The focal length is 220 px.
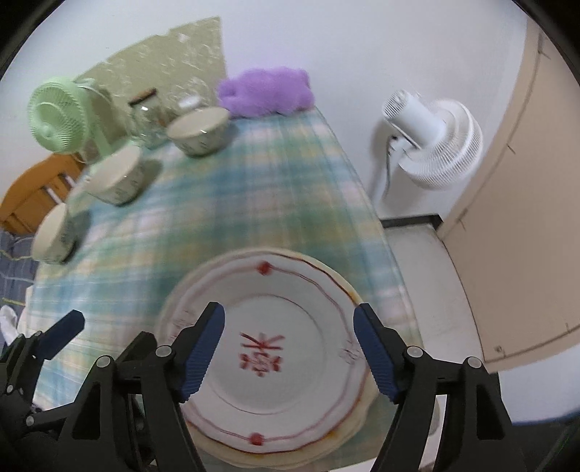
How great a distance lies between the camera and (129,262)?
0.268m

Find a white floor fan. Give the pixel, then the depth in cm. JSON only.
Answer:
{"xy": [431, 138], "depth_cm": 42.7}

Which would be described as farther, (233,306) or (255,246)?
(255,246)

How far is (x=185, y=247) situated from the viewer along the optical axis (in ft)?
0.912

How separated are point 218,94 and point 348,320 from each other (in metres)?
0.550

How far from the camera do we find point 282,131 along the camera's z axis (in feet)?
1.377

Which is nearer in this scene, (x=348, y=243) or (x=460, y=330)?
(x=348, y=243)

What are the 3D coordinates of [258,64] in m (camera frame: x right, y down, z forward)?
(-0.073, -0.457, 0.414)

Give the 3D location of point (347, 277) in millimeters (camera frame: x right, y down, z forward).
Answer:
(68, 33, 249)

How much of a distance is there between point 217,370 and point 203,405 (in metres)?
0.038

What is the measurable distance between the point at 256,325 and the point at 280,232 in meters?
0.127

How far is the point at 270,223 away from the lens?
29.3cm

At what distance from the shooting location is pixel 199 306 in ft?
0.626

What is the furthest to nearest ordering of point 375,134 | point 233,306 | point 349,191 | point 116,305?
point 375,134
point 349,191
point 116,305
point 233,306

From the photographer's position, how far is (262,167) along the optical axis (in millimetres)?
355

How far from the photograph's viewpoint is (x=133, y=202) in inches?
13.10

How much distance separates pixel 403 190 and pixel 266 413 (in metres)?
1.014

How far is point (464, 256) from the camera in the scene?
0.920 m
